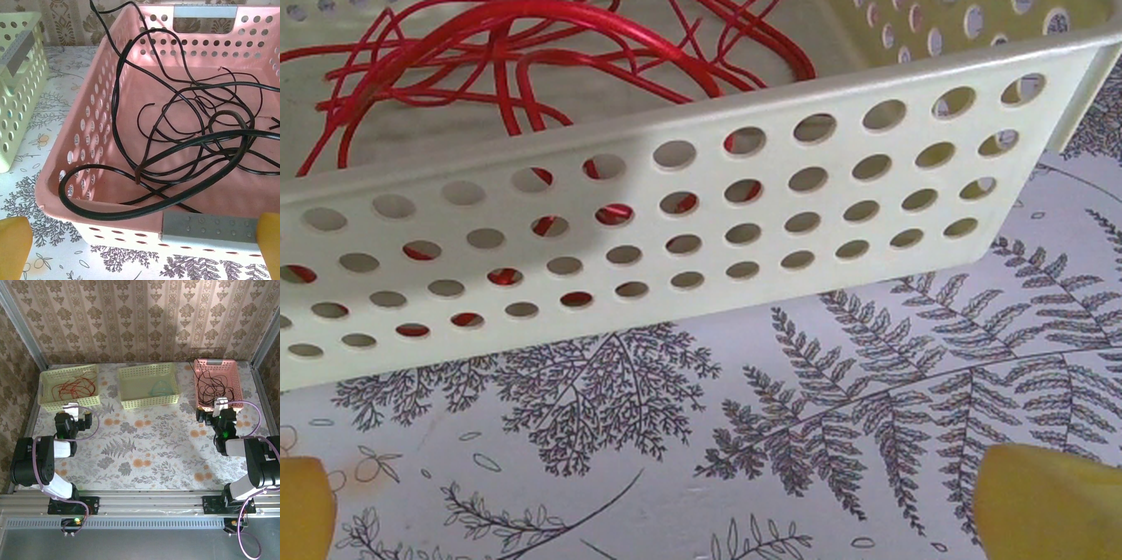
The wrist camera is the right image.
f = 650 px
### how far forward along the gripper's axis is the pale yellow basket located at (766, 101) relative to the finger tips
55 millimeters

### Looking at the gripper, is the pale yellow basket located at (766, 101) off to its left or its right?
right

